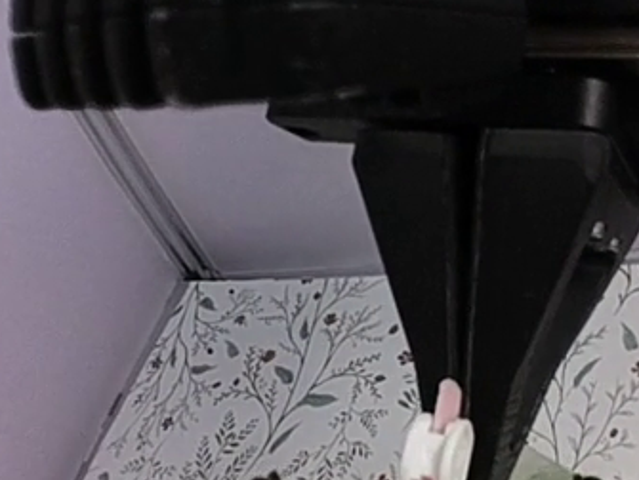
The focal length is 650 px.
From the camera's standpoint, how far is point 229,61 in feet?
0.140

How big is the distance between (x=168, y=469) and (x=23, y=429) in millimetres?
157

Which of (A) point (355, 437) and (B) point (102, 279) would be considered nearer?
(A) point (355, 437)

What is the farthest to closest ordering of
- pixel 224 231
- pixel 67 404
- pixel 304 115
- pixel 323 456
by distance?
pixel 224 231, pixel 67 404, pixel 323 456, pixel 304 115

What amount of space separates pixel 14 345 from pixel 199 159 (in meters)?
0.290

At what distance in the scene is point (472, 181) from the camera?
4.33 inches

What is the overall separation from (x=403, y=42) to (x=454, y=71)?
1.1cm

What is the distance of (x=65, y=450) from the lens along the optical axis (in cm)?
64.5

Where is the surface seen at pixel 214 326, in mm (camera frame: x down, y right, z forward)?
(98, -119, 727)

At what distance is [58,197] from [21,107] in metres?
0.104

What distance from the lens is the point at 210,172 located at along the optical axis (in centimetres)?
73.6

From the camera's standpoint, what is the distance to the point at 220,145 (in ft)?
2.306

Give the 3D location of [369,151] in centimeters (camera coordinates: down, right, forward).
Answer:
(-1.6, 0.9, 11.9)

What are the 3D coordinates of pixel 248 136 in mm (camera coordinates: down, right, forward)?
(-109, -76, 682)

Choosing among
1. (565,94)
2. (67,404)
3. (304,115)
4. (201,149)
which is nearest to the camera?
(565,94)

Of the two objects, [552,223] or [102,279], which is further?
[102,279]

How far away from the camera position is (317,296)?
0.697m

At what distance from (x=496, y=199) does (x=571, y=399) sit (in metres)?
0.441

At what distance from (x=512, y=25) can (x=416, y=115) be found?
4.6 centimetres

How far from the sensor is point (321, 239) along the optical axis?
0.756m

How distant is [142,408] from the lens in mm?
673

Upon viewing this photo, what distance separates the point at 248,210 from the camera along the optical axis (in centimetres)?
75.8

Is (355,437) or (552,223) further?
(355,437)
